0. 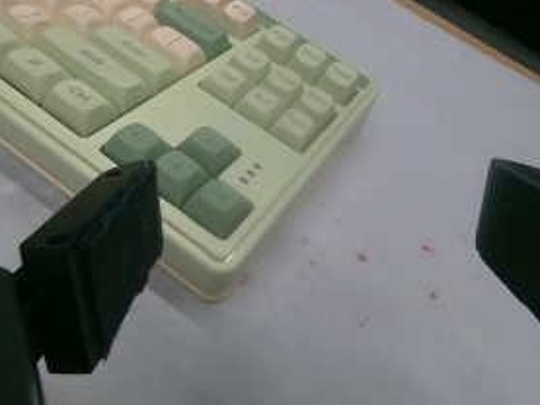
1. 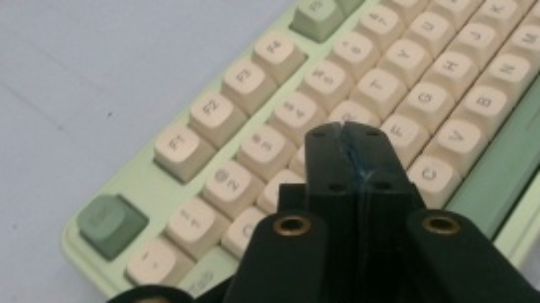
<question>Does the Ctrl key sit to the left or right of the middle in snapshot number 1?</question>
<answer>Left</answer>
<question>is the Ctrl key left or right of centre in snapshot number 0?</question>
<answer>Left</answer>
